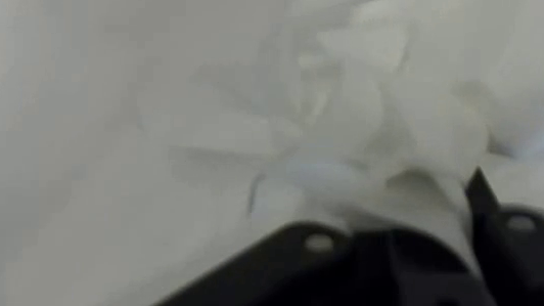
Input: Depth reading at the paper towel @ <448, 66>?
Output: 14.4 centimetres
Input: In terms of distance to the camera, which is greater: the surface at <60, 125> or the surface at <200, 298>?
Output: The surface at <60, 125>
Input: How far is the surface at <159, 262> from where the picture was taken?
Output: 23.2 centimetres
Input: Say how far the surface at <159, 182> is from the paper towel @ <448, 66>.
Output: 10.8 centimetres
